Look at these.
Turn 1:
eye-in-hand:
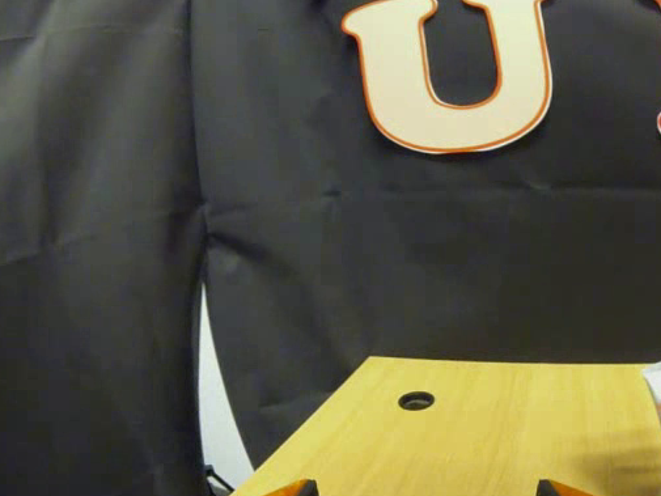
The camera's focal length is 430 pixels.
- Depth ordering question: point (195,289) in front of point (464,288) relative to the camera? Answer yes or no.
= No.
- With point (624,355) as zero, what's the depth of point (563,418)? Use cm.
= -9.9
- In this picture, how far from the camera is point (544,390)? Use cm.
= 50.6
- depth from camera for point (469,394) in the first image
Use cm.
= 54.4
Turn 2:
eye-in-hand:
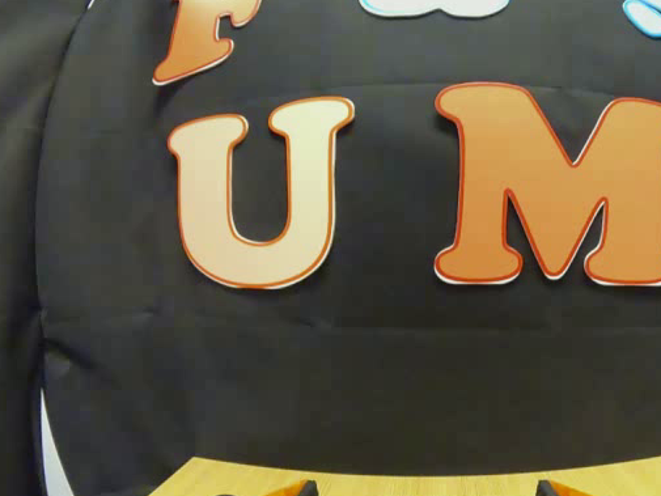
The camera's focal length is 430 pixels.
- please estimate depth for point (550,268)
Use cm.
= 53.5
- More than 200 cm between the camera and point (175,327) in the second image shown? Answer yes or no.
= No.
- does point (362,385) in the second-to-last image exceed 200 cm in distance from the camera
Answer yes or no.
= No.
